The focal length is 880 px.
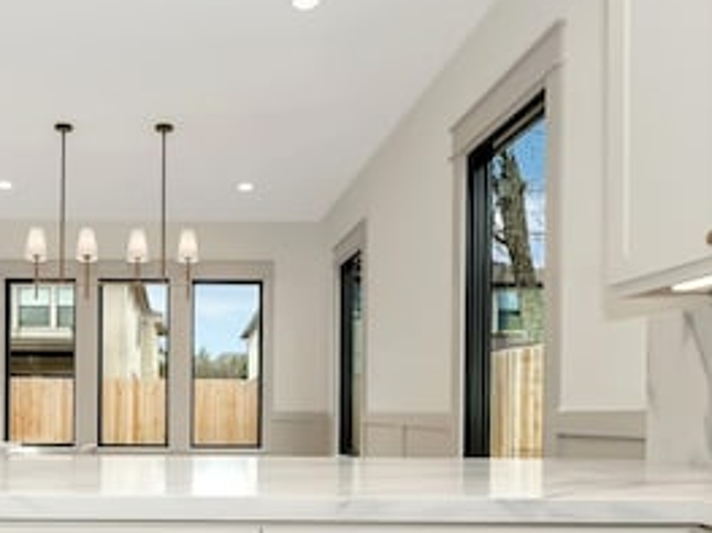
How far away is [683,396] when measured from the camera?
7.60 ft

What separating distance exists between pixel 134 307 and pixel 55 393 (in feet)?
3.59

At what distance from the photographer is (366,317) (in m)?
5.98

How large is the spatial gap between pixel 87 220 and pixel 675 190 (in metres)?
6.39

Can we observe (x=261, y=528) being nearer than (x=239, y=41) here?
Yes

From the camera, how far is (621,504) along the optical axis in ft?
4.64

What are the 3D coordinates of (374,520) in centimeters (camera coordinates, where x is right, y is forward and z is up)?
(2, 135, -39)

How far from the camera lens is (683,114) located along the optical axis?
6.21 feet

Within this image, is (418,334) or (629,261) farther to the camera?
(418,334)

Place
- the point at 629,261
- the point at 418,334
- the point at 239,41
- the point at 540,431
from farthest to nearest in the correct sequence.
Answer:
the point at 418,334, the point at 239,41, the point at 540,431, the point at 629,261

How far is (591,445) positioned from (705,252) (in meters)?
1.12

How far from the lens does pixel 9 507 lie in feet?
4.03

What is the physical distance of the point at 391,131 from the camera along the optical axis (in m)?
5.46

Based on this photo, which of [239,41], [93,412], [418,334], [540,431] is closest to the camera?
[540,431]

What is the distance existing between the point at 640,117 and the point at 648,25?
185 mm

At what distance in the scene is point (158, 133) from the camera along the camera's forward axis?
5314 mm

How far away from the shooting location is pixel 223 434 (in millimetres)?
8055

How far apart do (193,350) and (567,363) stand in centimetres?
552

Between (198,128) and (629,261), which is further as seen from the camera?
(198,128)

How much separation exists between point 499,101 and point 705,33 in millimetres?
1805

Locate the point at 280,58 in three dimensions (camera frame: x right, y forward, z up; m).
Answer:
(-0.38, 4.22, 0.96)

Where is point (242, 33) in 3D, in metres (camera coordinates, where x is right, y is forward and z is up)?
(-0.51, 3.90, 1.00)

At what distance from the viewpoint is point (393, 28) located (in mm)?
3934
